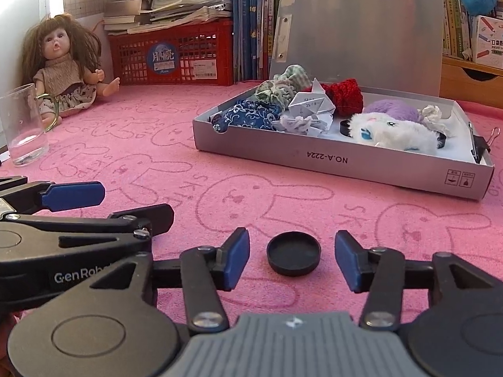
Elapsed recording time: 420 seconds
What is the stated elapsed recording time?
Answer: 420 seconds
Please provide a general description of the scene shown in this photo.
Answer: The photo shows a table covered with a pink cloth bearing rabbit outlines, with black gripper parts in the foreground. A shallow grey box on the table holds crumpled, fabric-like and fluffy items in several colours. Behind it are a red plastic basket with papers and books, while a doll with long brown hair and a clear glass are on the left.
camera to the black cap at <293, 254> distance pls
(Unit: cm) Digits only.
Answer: 16.1
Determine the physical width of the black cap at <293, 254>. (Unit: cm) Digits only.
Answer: 3.1
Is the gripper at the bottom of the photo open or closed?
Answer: The gripper is open.
